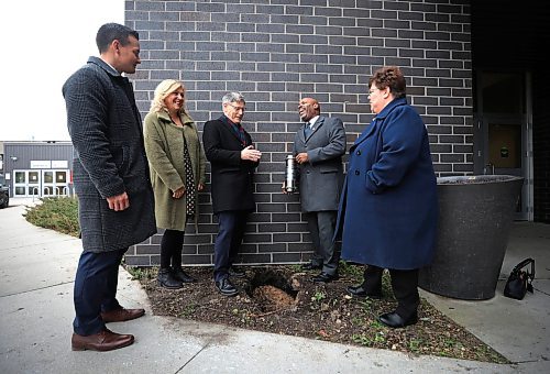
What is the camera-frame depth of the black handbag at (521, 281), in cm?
311.5
